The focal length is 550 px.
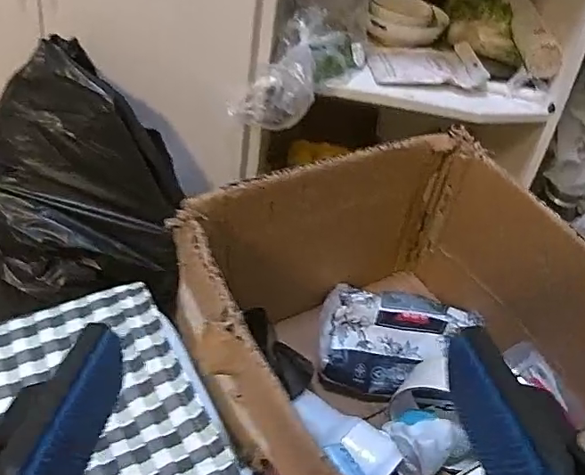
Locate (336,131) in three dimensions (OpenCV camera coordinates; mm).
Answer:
(94, -228, 1171)

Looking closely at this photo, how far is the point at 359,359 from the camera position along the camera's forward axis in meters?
0.379

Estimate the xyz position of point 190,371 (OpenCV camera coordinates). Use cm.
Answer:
(-6.3, 8.4, 33.3)

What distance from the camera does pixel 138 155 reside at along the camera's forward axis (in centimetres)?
73.0

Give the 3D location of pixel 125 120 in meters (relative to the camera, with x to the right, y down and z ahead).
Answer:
(-0.226, -0.155, 0.707)

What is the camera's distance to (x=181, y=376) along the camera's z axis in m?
0.322

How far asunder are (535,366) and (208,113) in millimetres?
616

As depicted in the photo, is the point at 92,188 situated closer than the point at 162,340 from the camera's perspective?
No

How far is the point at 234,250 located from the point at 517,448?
0.276 metres

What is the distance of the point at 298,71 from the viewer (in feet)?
2.272

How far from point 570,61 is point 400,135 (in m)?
0.468

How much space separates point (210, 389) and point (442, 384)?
139mm

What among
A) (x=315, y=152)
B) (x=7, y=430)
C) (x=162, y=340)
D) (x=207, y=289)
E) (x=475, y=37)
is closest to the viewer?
(x=7, y=430)

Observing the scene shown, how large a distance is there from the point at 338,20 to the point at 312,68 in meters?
0.127

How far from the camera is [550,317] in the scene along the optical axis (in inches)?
14.22

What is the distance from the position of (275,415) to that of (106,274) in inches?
24.12

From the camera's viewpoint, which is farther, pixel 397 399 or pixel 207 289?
pixel 397 399

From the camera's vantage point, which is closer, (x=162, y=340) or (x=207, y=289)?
(x=207, y=289)

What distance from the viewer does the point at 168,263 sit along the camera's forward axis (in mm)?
810

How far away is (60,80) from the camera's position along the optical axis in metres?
0.694

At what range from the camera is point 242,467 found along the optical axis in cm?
28.8

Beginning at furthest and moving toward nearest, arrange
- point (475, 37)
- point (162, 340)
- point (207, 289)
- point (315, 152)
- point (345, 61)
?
point (315, 152) → point (475, 37) → point (345, 61) → point (162, 340) → point (207, 289)

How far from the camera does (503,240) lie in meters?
0.385
